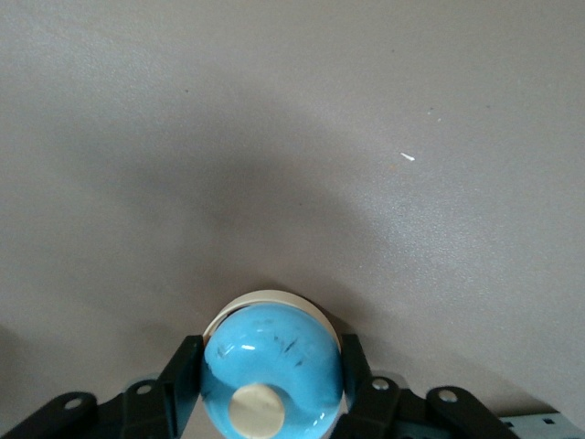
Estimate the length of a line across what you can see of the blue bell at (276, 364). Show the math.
Real size: about 5.4 cm
Opposite edges: (202, 364), (341, 364)
Apparent size = 341 - 202 = 139 px
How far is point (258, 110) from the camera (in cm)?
15.8
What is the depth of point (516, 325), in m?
0.157
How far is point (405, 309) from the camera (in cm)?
16.0
